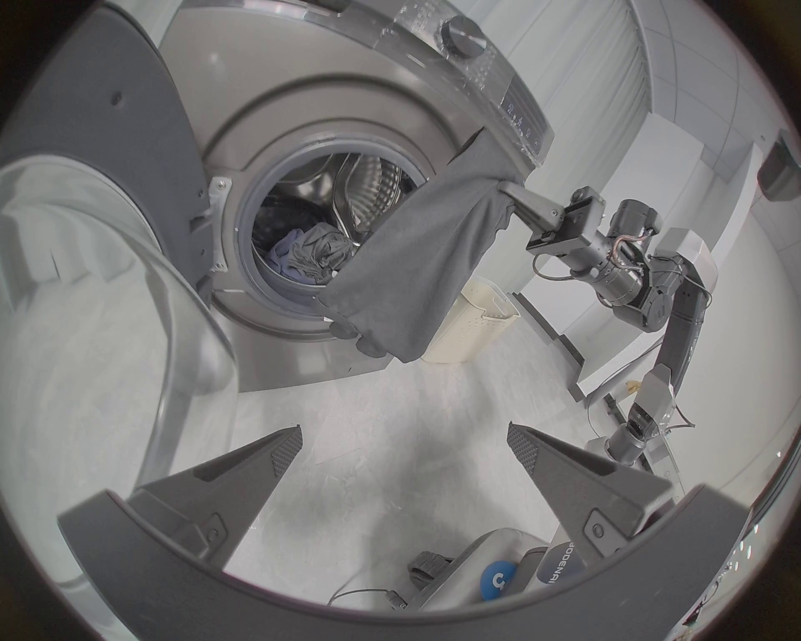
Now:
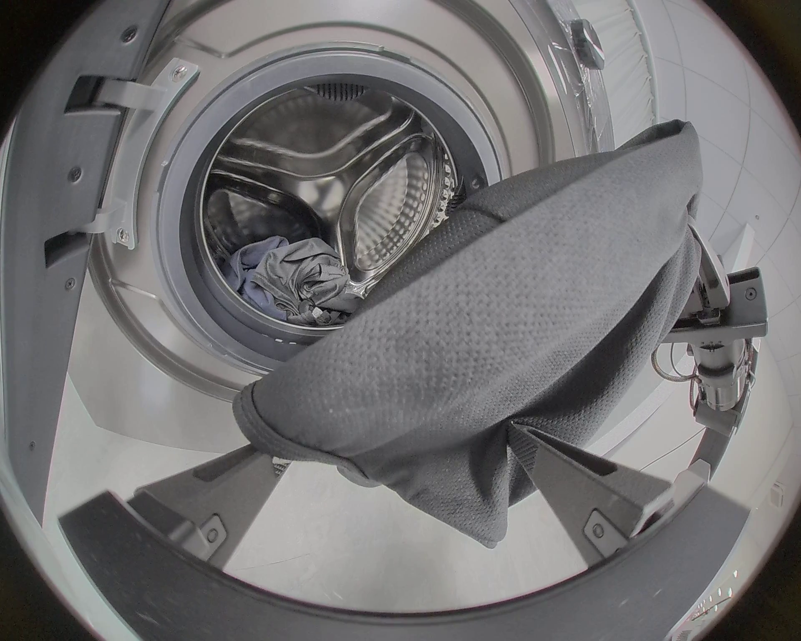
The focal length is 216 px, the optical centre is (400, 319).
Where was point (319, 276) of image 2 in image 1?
[330, 250]
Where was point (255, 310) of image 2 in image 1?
[295, 282]
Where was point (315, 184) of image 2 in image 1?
[309, 183]
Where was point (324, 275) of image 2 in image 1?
[333, 248]
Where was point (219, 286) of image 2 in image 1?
[272, 274]
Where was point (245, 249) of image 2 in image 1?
[277, 245]
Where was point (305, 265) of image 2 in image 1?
[319, 244]
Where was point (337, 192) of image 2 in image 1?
[327, 180]
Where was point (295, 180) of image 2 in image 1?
[293, 186]
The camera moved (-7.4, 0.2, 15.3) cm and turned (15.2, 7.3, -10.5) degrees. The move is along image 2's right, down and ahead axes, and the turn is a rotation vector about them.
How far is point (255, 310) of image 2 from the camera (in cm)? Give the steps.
Match in image 1: (295, 282)
Lens distortion: too large to triangulate
Estimated depth ≈ 24.9 cm
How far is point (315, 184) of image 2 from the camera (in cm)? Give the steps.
Match in image 1: (309, 183)
Lens distortion: too large to triangulate
Estimated depth ≈ 34.3 cm
